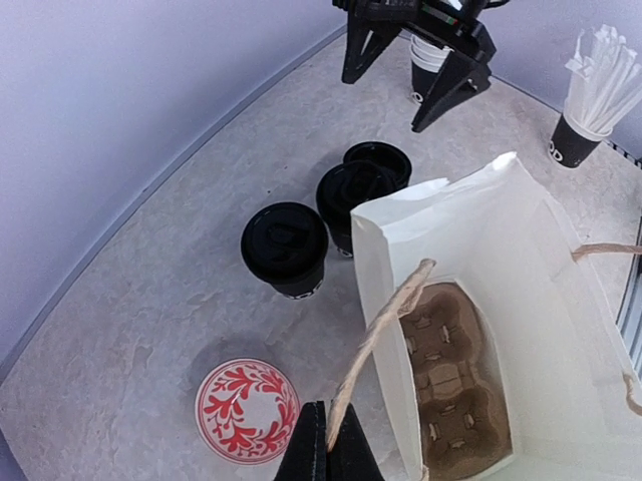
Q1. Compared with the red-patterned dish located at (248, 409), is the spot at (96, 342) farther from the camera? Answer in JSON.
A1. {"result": true}

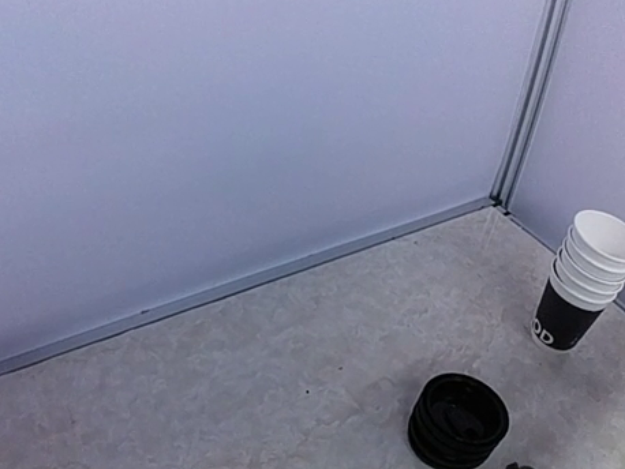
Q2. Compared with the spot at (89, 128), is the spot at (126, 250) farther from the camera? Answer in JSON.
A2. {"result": true}

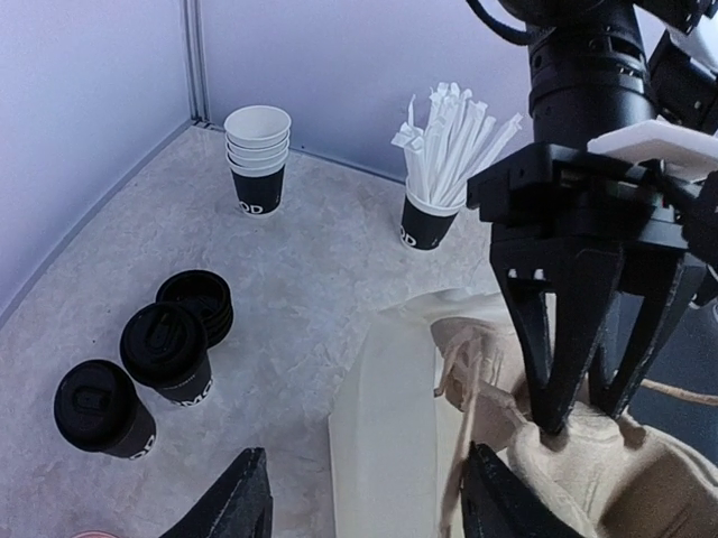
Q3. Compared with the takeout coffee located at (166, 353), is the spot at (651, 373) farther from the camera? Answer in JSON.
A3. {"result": true}

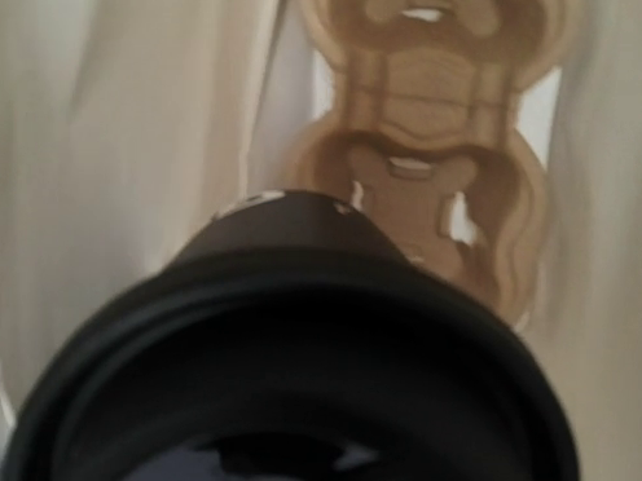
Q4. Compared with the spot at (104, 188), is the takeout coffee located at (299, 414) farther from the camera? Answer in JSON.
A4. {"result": false}

